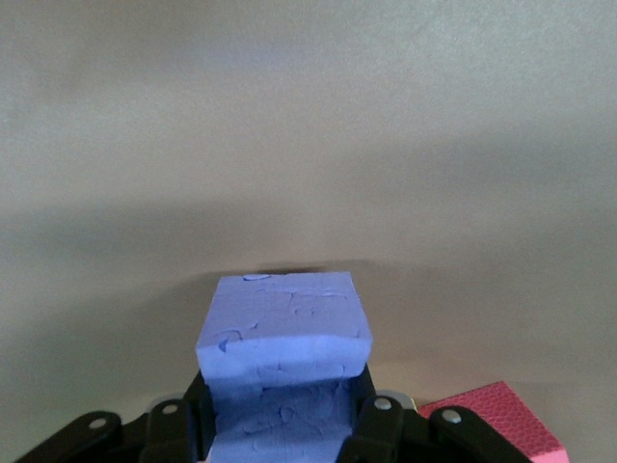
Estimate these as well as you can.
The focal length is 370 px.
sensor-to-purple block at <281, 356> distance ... 13.2 centimeters
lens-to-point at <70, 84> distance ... 18.3 centimeters
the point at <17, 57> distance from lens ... 17.9 centimeters
